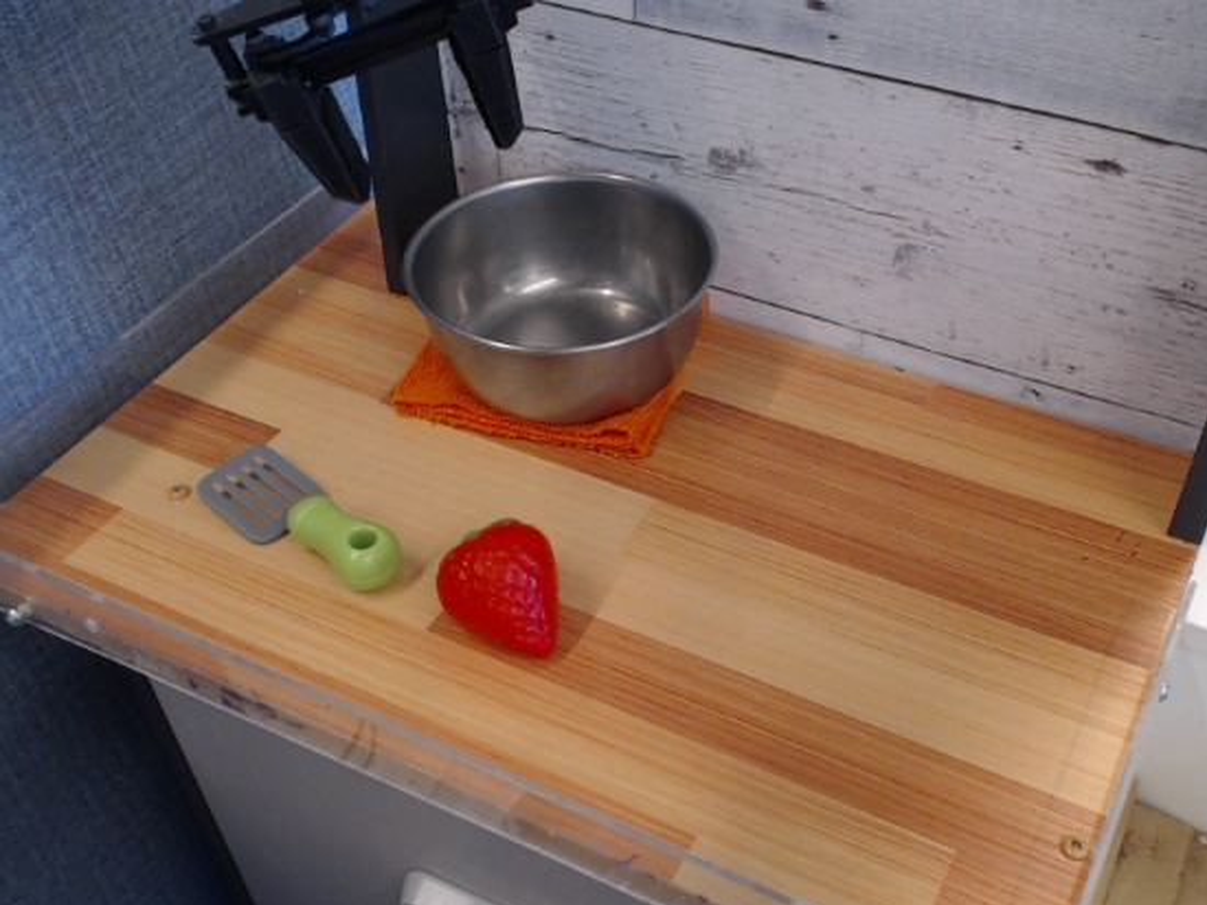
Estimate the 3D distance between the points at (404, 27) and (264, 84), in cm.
4.7
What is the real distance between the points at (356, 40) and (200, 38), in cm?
4.6
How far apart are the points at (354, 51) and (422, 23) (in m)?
0.023
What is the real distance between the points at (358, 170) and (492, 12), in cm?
7.7
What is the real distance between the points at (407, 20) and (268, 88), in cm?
4.8
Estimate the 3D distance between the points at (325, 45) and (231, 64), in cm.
3.0
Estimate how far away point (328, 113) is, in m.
0.441
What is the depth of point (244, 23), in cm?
40.6
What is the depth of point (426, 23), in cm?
42.1
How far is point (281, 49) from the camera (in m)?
0.425
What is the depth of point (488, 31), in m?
0.418
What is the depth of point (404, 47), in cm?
42.5
